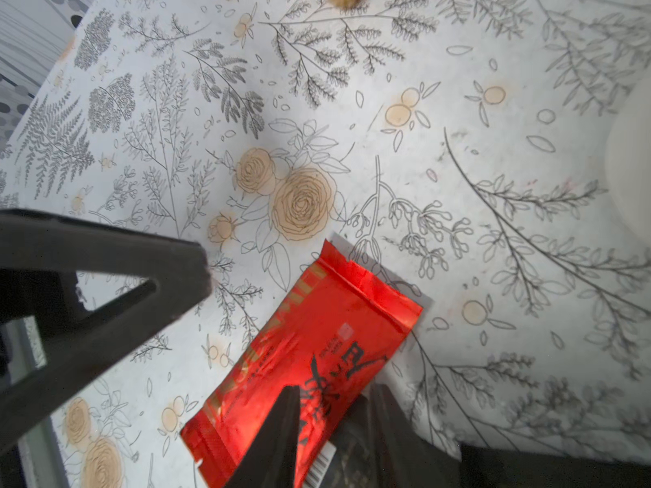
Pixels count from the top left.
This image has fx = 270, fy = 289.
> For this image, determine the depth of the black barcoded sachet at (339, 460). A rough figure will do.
10 cm, roughly.
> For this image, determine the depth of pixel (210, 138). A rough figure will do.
19 cm, roughly.
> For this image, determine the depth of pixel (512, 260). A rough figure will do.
11 cm, roughly.
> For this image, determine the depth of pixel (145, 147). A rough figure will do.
22 cm, roughly.
